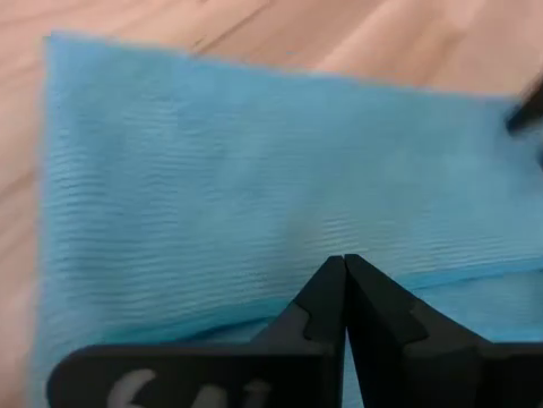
- Of the spot at 344,193 and the spot at 61,334, which lies nearer to the camera?
- The spot at 61,334.
- In the actual world, the spot at 266,53 is how far from the spot at 43,65 in mm?
- 77 mm.
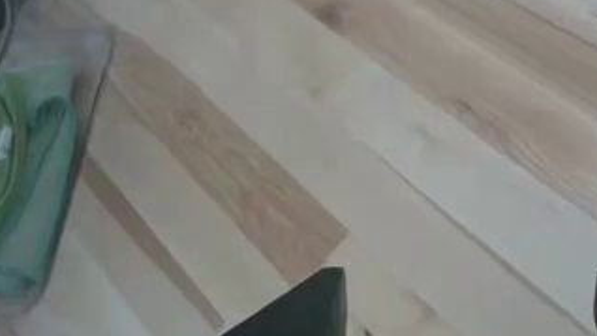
- Of the spot at 143,299 and the spot at 400,276, which lies nearer to the camera?
- The spot at 400,276.
- In the actual world, the spot at 143,299 is how far from the spot at 400,276 in mm?
- 177 mm.
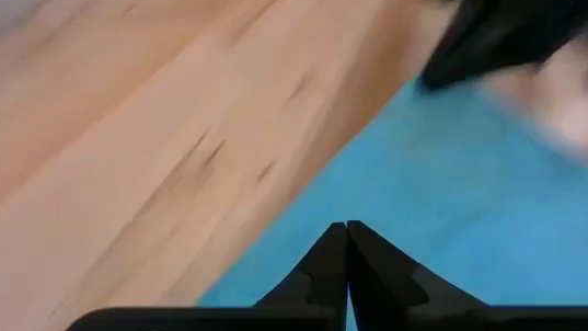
- Of the spot at 458,171 and the spot at 105,226, which lies nearer to the camera?
- The spot at 105,226.
- In the actual world, the spot at 434,178 is how far from the spot at 383,200 in mm?
- 43 mm.
